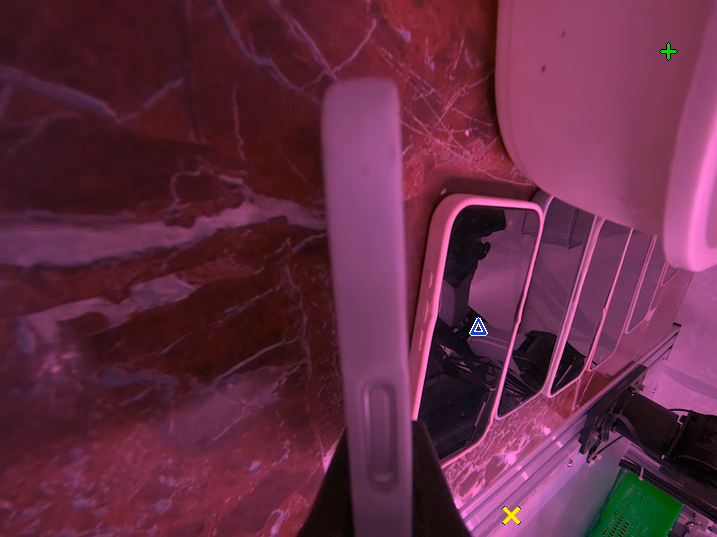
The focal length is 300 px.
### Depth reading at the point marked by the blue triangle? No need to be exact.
157mm

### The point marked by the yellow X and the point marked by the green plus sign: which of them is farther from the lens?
the point marked by the yellow X

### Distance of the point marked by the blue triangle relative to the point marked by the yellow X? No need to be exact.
292mm

